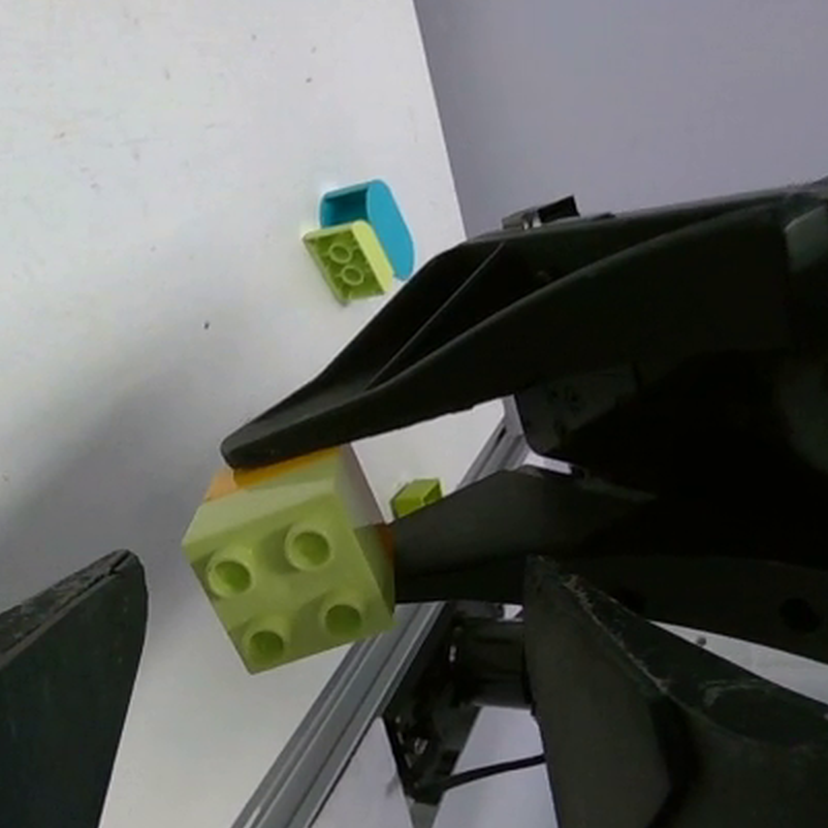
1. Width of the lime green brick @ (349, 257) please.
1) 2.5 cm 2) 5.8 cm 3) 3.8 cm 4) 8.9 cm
3
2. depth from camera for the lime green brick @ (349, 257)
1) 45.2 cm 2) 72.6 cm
1
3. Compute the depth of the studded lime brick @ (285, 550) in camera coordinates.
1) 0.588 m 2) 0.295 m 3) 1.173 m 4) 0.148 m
4
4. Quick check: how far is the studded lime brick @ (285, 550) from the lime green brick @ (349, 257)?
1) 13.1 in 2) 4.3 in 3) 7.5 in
1
